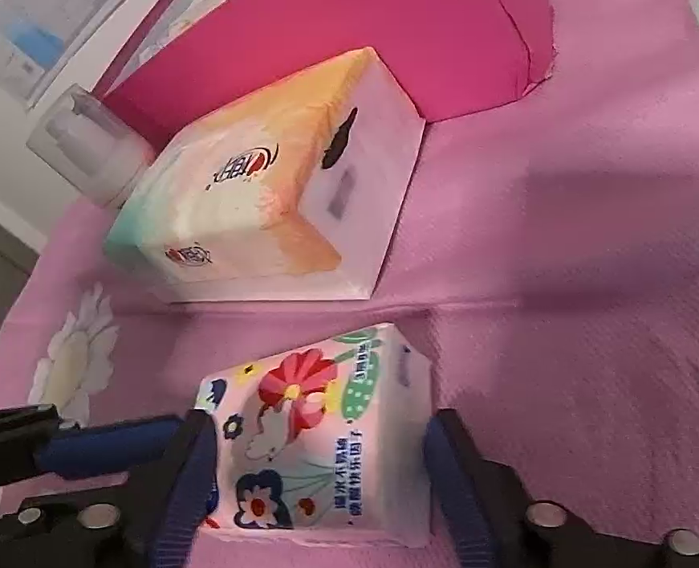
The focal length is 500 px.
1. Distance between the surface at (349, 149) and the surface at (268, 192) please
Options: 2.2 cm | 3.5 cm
3.5 cm
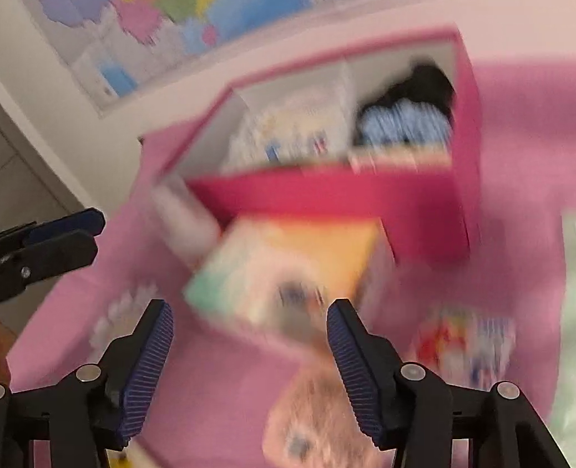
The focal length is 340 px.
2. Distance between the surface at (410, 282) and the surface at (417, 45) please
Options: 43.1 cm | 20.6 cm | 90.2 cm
20.6 cm
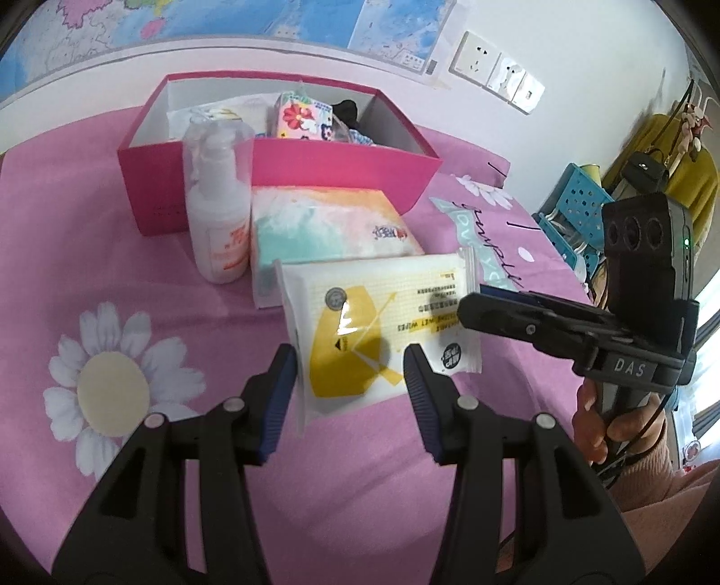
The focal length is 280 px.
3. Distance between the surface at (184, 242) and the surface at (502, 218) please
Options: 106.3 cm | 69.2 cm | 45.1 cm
45.1 cm
